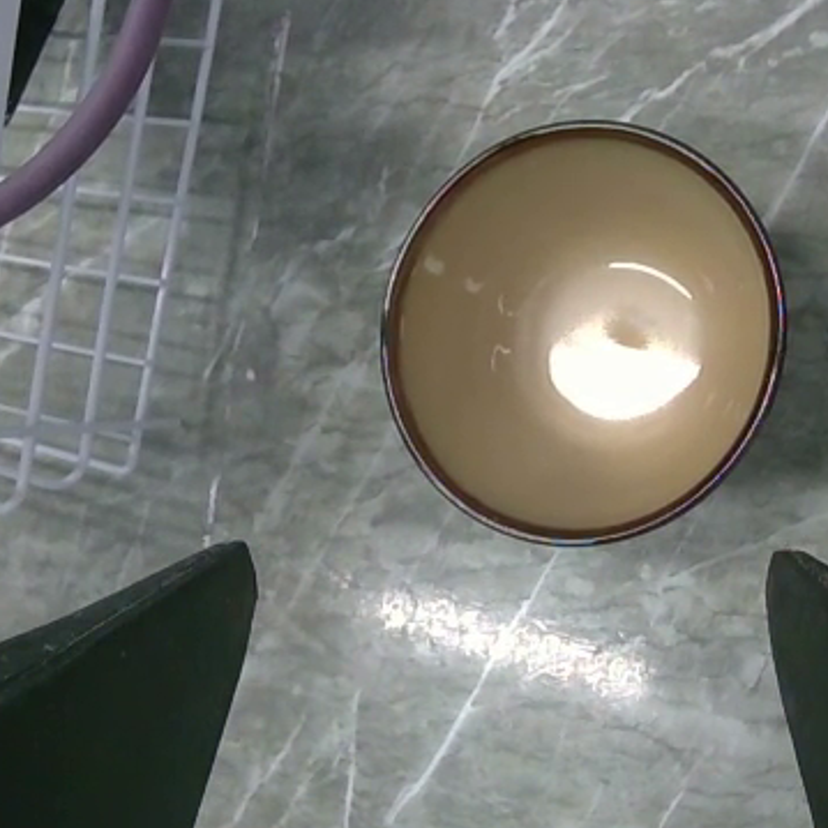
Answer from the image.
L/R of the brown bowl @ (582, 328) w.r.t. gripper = Right
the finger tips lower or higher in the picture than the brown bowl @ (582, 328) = Lower
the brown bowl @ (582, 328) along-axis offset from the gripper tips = 13 cm
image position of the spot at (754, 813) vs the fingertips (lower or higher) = Lower
